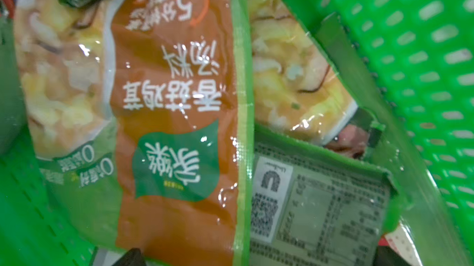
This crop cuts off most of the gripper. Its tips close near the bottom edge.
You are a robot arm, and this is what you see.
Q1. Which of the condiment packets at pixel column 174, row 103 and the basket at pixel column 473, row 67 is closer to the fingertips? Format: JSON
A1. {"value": "condiment packets"}

